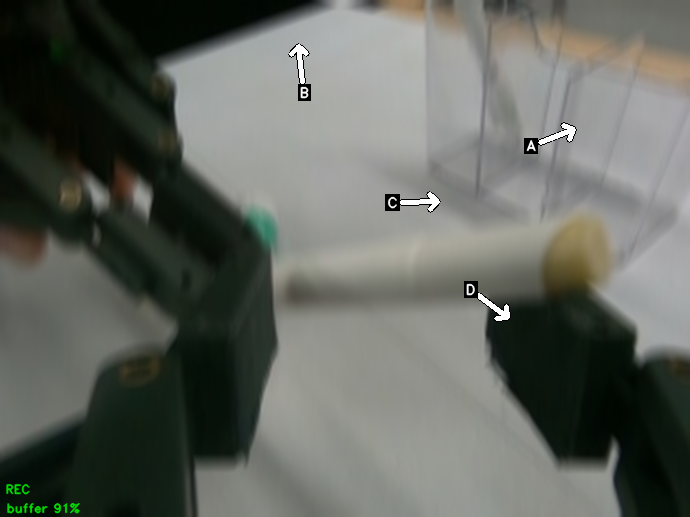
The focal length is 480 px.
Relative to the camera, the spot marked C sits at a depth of 27.1 centimetres.
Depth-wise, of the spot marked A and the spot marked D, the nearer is the spot marked D.
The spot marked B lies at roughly 48.2 centimetres from the camera.
